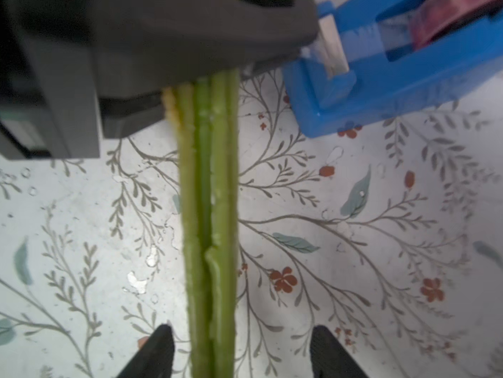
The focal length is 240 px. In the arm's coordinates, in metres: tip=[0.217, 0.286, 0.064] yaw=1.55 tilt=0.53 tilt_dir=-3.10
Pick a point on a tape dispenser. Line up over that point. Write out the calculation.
Tape dispenser: pixel (383, 80)
Spot straight below the gripper: (243, 340)
Error right in the image ≈ 0.064 m
Error up in the image ≈ 0.105 m
Image right, in the arm's axes = (cos(yaw), sin(yaw)) = (cos(1.55), sin(1.55)) = (0.021, 1.000)
Image up, in the arm's axes = (-sin(yaw), cos(yaw)) = (-1.000, 0.021)
Move = error right × image right + error up × image up = 0.064 × (0.021, 1.000) + 0.105 × (-1.000, 0.021) = (-0.104, 0.066) m
Target = tip + move = (0.217, 0.286) + (-0.104, 0.066) = (0.113, 0.352) m
Length of the move = √((-0.104)² + 0.066²) = 0.123 m
Already lined up (within 0.02 m)? 0.123 ≥ 0.02, so no
